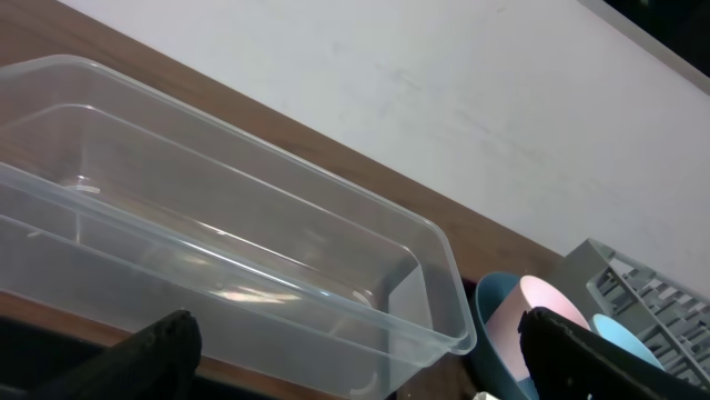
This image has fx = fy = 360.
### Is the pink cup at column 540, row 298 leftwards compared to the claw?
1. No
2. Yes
1

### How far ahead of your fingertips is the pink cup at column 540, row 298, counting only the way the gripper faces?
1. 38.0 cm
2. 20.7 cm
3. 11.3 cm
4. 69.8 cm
2

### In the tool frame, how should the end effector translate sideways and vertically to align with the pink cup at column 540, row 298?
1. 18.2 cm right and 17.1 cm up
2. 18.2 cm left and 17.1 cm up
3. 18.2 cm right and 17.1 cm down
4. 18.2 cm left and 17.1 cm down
3

